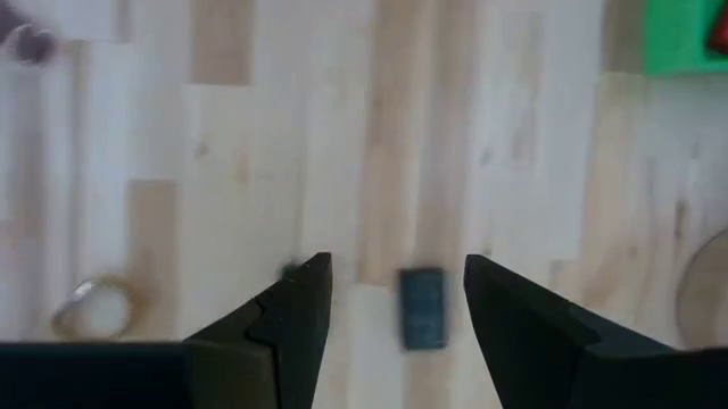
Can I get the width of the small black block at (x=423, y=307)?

3.5 centimetres

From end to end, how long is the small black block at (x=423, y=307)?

6.2 centimetres

